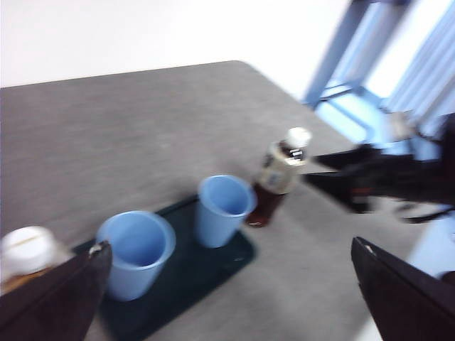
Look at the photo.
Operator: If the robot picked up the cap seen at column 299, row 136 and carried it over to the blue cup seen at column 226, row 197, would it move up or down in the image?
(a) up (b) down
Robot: (b) down
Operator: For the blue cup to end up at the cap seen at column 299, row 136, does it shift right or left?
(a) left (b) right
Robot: (b) right
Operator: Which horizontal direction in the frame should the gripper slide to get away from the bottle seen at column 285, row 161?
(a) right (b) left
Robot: (b) left
